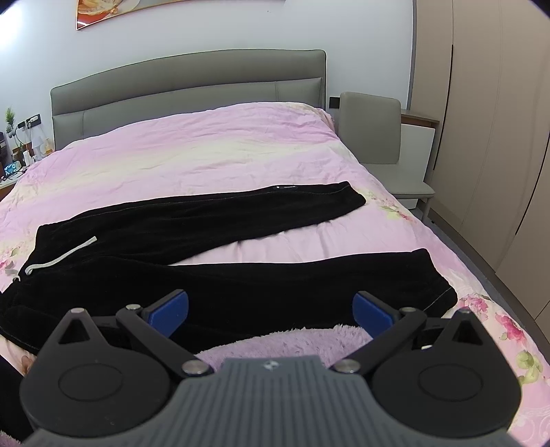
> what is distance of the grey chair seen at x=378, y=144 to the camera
140.7 centimeters
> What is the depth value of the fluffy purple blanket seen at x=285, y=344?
24.7 centimeters
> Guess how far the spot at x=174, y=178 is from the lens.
83.0 centimeters
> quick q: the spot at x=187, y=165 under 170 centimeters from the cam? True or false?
true
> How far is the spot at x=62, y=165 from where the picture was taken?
96.1 centimeters
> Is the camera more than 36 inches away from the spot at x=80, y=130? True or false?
true
